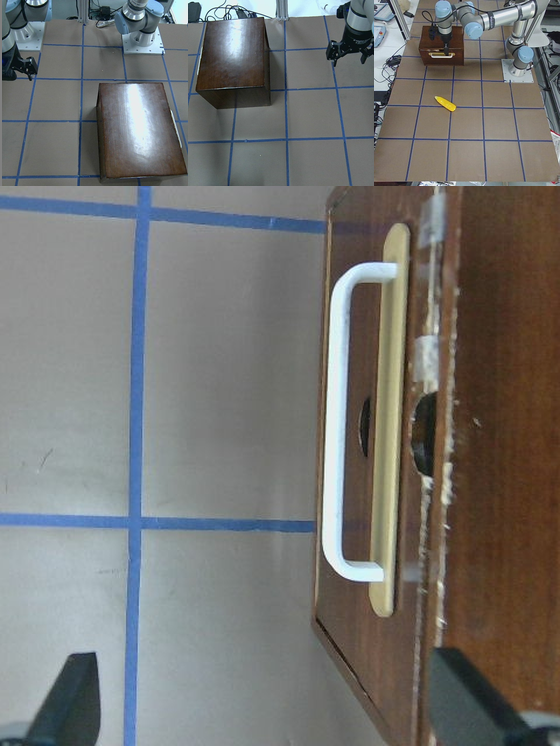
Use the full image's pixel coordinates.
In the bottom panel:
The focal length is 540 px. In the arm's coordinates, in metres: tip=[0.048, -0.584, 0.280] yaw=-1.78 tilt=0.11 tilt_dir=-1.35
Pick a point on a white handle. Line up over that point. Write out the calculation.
White handle: pixel (336, 421)
Going straight down, the gripper lands at: (200, 515)
Error right in the image ≈ 0.068 m
Error up in the image ≈ 0.074 m
Image right, in the arm's axes = (cos(yaw), sin(yaw)) = (cos(-1.78), sin(-1.78)) = (-0.208, -0.978)
Image up, in the arm's axes = (-sin(yaw), cos(yaw)) = (0.978, -0.208)
Move = error right × image right + error up × image up = 0.068 × (-0.208, -0.978) + 0.074 × (0.978, -0.208) = (0.058, -0.082) m
New position = tip + move = (0.048, -0.584) + (0.058, -0.082) = (0.106, -0.666) m
Length of the move = √(0.058² + (-0.082)²) = 0.100 m
Lined up to begin with (within 0.02 m)? 0.100 ≥ 0.02, so no
